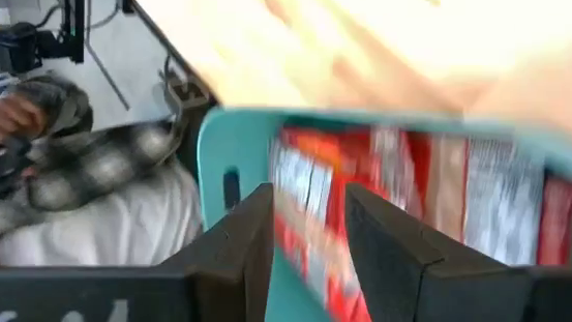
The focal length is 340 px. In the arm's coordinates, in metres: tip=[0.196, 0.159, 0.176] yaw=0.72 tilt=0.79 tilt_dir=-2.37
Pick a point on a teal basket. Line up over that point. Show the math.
Teal basket: pixel (238, 129)
Going straight down, the gripper lands at: (487, 92)
Error right in the picture ≈ -0.165 m
Error up in the picture ≈ -0.050 m
Picture right, in the arm's axes = (cos(yaw), sin(yaw)) = (cos(0.72), sin(0.72)) = (0.752, 0.659)
Picture up, in the arm's axes = (-sin(yaw), cos(yaw)) = (-0.659, 0.752)
Move = error right * picture right + error up * picture up = -0.165 * (0.752, 0.659) + (-0.050) * (-0.659, 0.752) = (-0.091, -0.146) m
Target = tip + move = (0.196, 0.159) + (-0.091, -0.146) = (0.105, 0.013) m
Length of the move = sqrt((-0.091)^2 + (-0.146)^2) = 0.172 m
Already lined up (within 0.02 m)? 0.172 >= 0.02, so no
